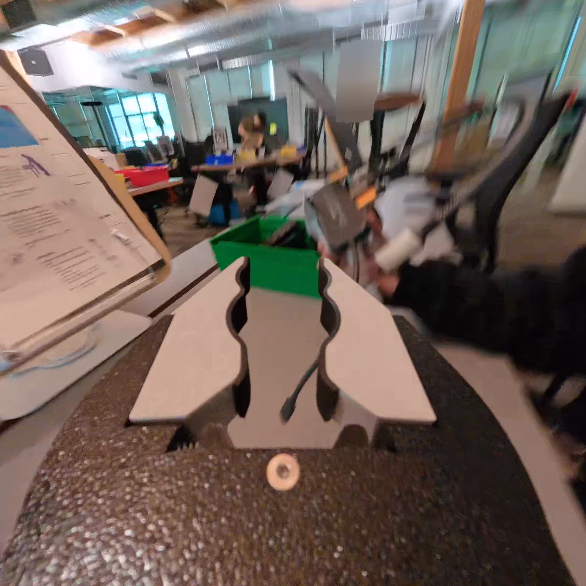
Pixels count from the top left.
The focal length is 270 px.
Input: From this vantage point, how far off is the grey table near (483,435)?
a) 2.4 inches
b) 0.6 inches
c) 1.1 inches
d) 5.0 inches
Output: a
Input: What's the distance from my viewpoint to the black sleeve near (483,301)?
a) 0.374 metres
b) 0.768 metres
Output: a
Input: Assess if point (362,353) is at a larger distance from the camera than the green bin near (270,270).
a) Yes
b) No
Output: b
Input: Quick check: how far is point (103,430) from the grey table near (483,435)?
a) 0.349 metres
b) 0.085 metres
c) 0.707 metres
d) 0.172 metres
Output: b
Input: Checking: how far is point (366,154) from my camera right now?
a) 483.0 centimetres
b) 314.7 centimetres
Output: a
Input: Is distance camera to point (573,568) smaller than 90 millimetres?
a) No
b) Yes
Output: a
